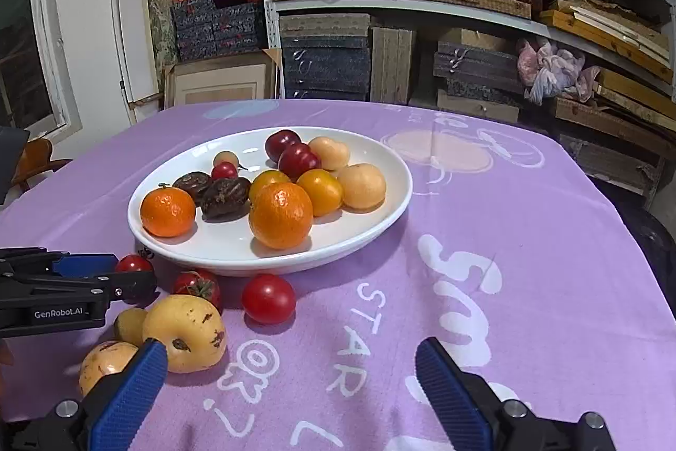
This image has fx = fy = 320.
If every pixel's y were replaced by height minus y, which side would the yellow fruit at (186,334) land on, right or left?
left

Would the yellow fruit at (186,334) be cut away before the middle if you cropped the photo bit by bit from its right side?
no

